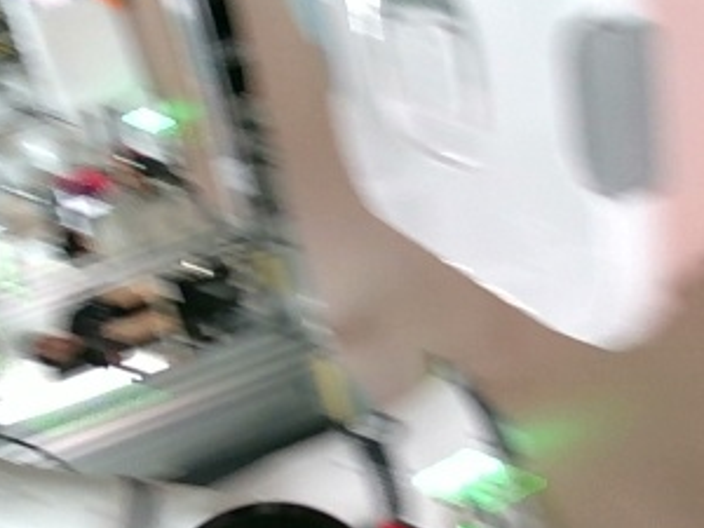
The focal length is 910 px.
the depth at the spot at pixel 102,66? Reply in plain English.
It's 2.761 m away.
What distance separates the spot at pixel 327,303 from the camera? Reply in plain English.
That's 1.557 m.
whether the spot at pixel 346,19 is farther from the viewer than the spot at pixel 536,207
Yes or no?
Yes
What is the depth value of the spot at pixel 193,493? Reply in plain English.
0.988 m.
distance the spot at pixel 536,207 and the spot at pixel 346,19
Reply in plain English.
About 0.211 m.
